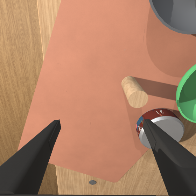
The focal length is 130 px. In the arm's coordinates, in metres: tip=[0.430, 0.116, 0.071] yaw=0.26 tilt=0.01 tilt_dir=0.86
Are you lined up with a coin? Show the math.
Coin: at (92, 182)
Spot straight below the gripper: (100, 73)
Offset right in the image ≈ -0.025 m
Offset up in the image ≈ -0.322 m
Image right, in the arm's axes = (cos(yaw), sin(yaw)) = (cos(0.26), sin(0.26)) = (0.966, 0.257)
Image up, in the arm's axes = (-sin(yaw), cos(yaw)) = (-0.257, 0.966)
Move = offset right × image right + offset up × image up = -0.025 × (0.966, 0.257) + (-0.322) × (-0.257, 0.966) = (0.059, -0.317) m
Goal = tip + move = (0.430, 0.116) + (0.059, -0.317) = (0.489, -0.201) m
Distance to move = √(0.059² + (-0.317)²) = 0.322 m
Lined up (within 0.02 m)? 0.322 ≥ 0.02, so no
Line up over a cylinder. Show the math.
Cylinder: at (134, 92)
Spot straight below the gripper: (100, 73)
Offset right in the image ≈ 0.046 m
Offset up in the image ≈ -0.007 m
Image right, in the arm's axes = (cos(yaw), sin(yaw)) = (cos(0.26), sin(0.26)) = (0.966, 0.257)
Image up, in the arm's axes = (-sin(yaw), cos(yaw)) = (-0.257, 0.966)
Move = offset right × image right + offset up × image up = 0.046 × (0.966, 0.257) + (-0.007) × (-0.257, 0.966) = (0.046, 0.005) m
Goal = tip + move = (0.430, 0.116) + (0.046, 0.005) = (0.476, 0.121) m
Distance to move = √(0.046² + 0.005²) = 0.046 m
Already lined up (within 0.02 m)? 0.046 ≥ 0.02, so no
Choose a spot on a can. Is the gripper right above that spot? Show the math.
Can: at (163, 122)
Spot straight below the gripper: (100, 73)
Offset right in the image ≈ 0.112 m
Offset up in the image ≈ -0.081 m
Image right, in the arm's axes = (cos(yaw), sin(yaw)) = (cos(0.26), sin(0.26)) = (0.966, 0.257)
Image up, in the arm's axes = (-sin(yaw), cos(yaw)) = (-0.257, 0.966)
Move = offset right × image right + offset up × image up = 0.112 × (0.966, 0.257) + (-0.081) × (-0.257, 0.966) = (0.129, -0.049) m
Goal = tip + move = (0.430, 0.116) + (0.129, -0.049) = (0.559, 0.067) m
Distance to move = √(0.129² + (-0.049)²) = 0.138 m
Lined up (within 0.02 m)? 0.138 ≥ 0.02, so no
